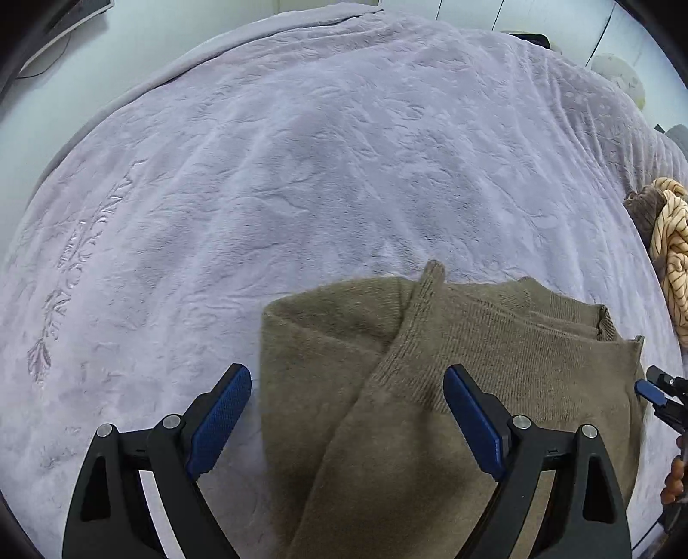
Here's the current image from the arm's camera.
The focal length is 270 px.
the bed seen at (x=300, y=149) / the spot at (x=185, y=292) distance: 0.137 meters
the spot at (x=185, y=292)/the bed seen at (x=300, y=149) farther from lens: the bed seen at (x=300, y=149)
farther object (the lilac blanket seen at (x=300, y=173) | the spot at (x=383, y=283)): the lilac blanket seen at (x=300, y=173)
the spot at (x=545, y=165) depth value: 0.251 meters
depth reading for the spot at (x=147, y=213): 0.154 meters
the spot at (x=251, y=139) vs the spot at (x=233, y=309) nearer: the spot at (x=233, y=309)
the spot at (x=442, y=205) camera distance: 0.189 meters
